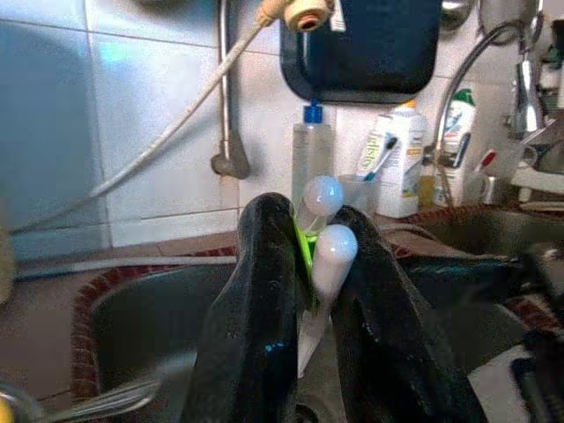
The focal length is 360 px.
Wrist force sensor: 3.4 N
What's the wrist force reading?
3.4 N
Say how far the surface at (519, 67) is from the surface at (480, 111). Report lengths in cm.
The distance is about 21.3 centimetres.
The spot at (306, 250) to the surface at (160, 219), how far in cm?
Close to 47.4 centimetres.
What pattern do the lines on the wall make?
The lines form a grid of large rectangular tiles.
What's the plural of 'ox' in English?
Oxen
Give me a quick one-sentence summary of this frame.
A black gripper with white-tipped fingers is over a kitchen sink, with bottles and a hose near the wall behind it.
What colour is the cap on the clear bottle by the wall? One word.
Blue
